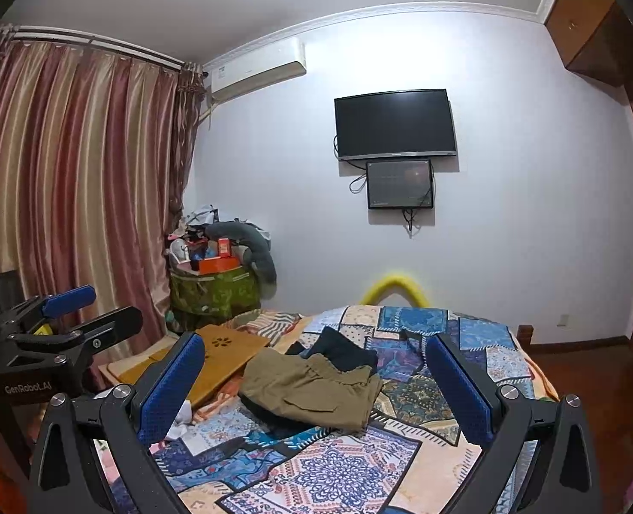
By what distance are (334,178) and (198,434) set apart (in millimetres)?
1553

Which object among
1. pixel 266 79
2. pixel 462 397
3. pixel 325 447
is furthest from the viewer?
pixel 266 79

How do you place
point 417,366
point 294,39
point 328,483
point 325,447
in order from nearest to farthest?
point 328,483
point 325,447
point 417,366
point 294,39

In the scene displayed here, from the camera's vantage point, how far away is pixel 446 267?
4.828ft

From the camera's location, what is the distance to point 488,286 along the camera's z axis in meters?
1.380

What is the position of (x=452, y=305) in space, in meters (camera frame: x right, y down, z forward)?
(0.849, 0.296, 1.488)

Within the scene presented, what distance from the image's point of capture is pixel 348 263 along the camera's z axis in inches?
67.59

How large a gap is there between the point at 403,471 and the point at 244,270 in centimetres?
165.6

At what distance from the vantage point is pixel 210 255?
1711 mm

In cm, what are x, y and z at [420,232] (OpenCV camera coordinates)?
(62.0, -14.6, 150.6)

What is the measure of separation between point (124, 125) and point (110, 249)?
88.3 centimetres

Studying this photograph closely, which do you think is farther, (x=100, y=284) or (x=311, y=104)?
(x=311, y=104)

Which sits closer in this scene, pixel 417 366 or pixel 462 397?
pixel 462 397

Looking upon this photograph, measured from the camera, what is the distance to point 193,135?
77.49 inches

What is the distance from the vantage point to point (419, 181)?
4.540ft

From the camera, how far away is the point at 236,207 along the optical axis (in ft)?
6.538

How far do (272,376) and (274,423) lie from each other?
113mm

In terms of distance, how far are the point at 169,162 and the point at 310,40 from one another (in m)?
1.465

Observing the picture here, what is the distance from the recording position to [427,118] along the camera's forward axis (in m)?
1.298

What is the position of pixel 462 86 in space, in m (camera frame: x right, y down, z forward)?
(0.912, -1.071, 1.218)

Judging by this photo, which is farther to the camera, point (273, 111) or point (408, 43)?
point (273, 111)

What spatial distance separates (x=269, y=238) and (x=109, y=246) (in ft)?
3.780

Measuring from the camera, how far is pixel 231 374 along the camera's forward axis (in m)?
0.741
